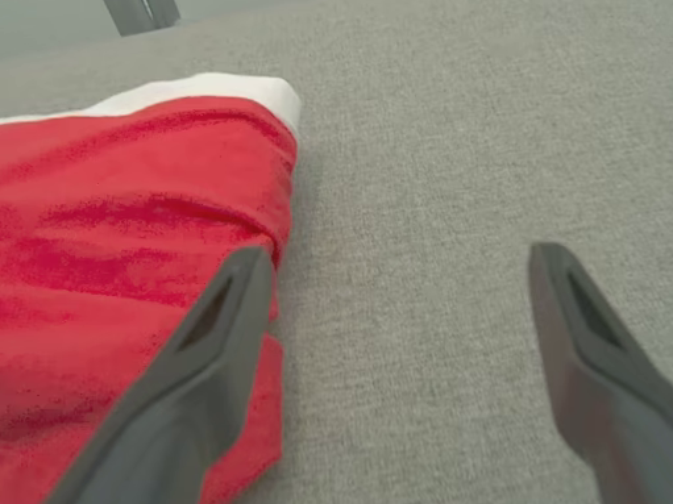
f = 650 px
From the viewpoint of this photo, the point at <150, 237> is 19 cm away.
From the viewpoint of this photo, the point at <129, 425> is 8 cm away.
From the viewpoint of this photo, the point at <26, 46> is 68 cm away.
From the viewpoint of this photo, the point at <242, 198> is 20 cm away.
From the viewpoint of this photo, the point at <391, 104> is 28 cm away.
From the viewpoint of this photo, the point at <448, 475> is 17 cm away.
